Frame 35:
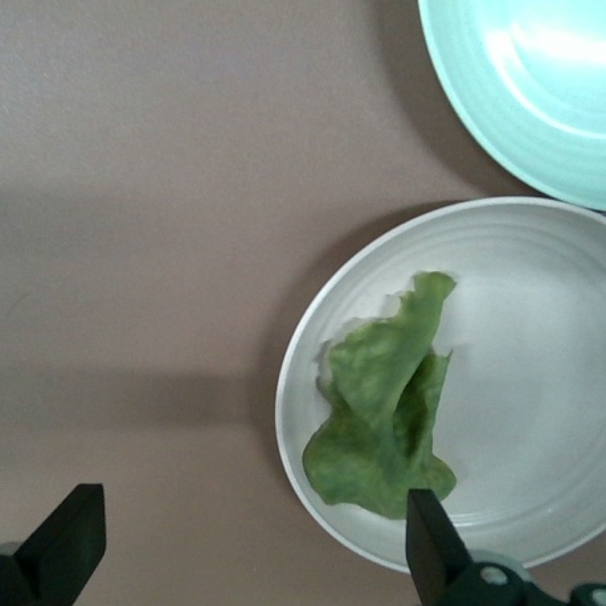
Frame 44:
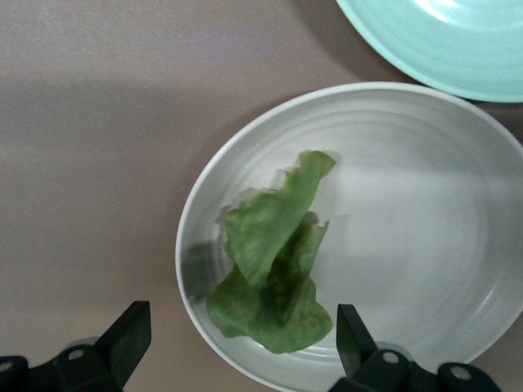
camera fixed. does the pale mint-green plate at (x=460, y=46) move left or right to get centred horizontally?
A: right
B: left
B: left
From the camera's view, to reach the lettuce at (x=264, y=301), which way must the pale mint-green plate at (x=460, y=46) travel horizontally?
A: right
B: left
B: left
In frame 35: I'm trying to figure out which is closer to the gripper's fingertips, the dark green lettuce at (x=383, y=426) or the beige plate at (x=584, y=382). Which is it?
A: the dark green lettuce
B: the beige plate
A: the dark green lettuce
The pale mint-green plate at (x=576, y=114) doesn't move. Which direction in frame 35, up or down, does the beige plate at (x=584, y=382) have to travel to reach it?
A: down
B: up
B: up
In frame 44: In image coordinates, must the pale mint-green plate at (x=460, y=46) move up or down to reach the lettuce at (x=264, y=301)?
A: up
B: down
B: down
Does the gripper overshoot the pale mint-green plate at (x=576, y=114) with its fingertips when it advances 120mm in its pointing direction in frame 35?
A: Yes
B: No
A: Yes
